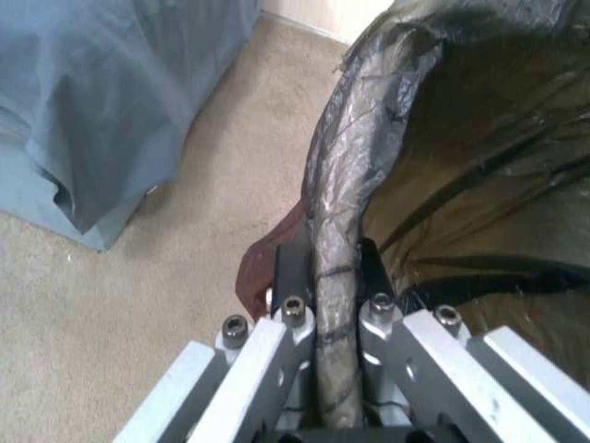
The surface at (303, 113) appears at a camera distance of 0.708 metres.
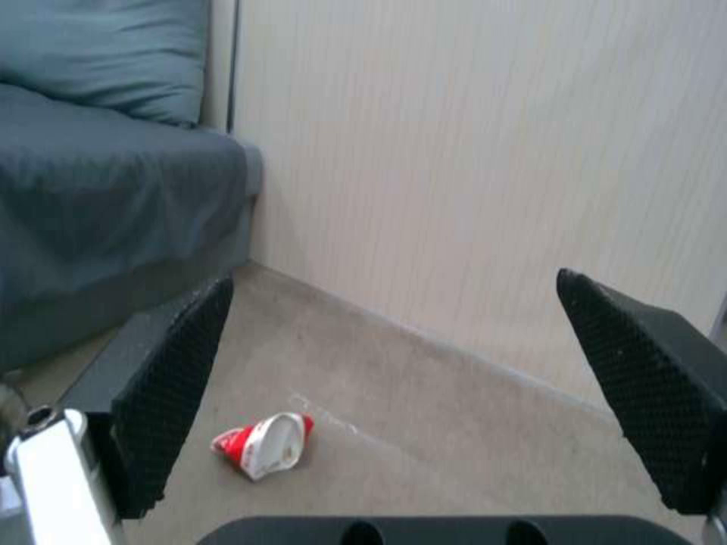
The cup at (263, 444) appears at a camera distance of 0.557 metres.
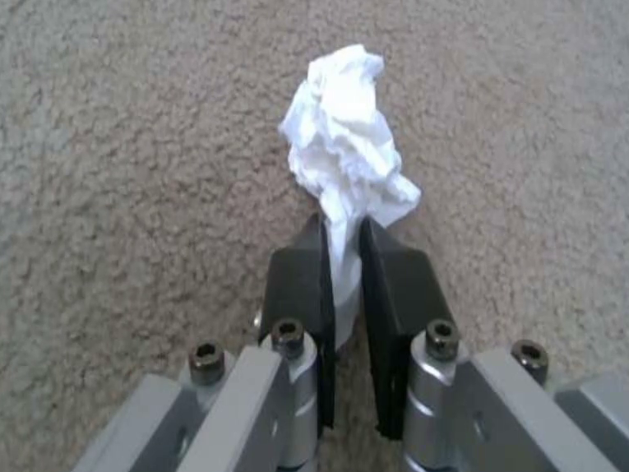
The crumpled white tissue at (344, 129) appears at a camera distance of 0.119 metres.
